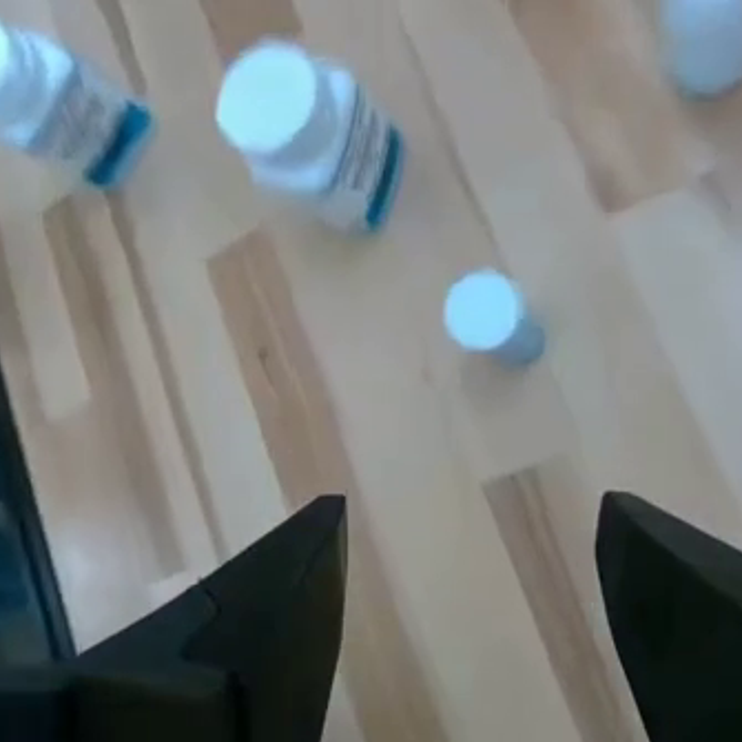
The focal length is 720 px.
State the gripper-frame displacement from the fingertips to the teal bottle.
right 0.015 m, up 0.001 m, forward 0.138 m
